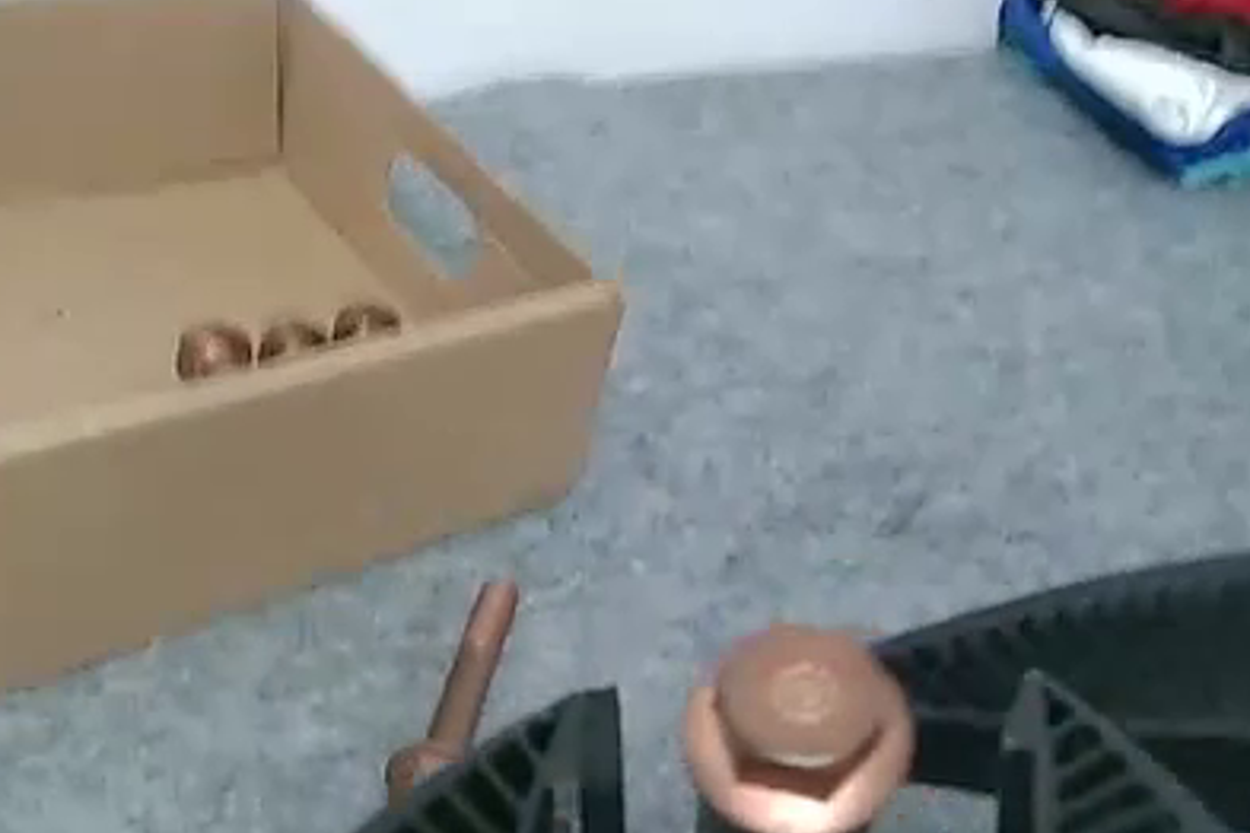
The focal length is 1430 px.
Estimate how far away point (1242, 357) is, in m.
0.547
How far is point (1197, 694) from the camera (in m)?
0.148
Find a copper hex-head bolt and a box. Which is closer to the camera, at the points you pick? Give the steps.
Copper hex-head bolt: pixel (799, 729), depth: about 13.3 cm
Box: pixel (14, 189), depth: about 44.0 cm
Depths: 13.3 < 44.0
Closer to the camera: copper hex-head bolt
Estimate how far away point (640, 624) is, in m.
0.372
